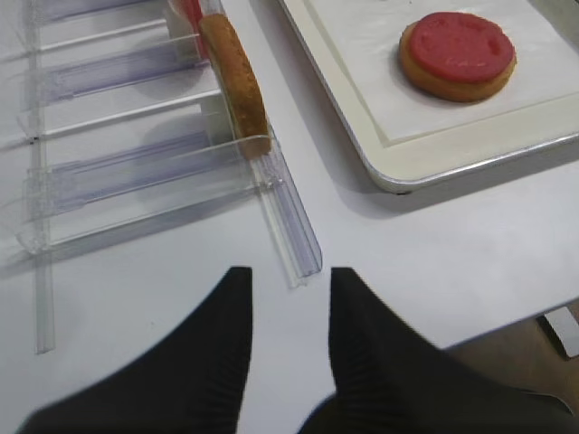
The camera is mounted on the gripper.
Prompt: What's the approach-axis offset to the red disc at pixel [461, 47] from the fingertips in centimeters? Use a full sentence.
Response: The gripper's remaining advance to be level with the red disc at pixel [461, 47] is 28.5 cm.

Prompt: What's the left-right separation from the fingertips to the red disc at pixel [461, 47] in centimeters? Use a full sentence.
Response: The left/right displacement of the red disc at pixel [461, 47] relative to the tool tip is 14.4 cm right.

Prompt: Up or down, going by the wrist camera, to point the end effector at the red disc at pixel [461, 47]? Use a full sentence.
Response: In the wrist camera frame, the gripper points at the red disc at pixel [461, 47] by going up.

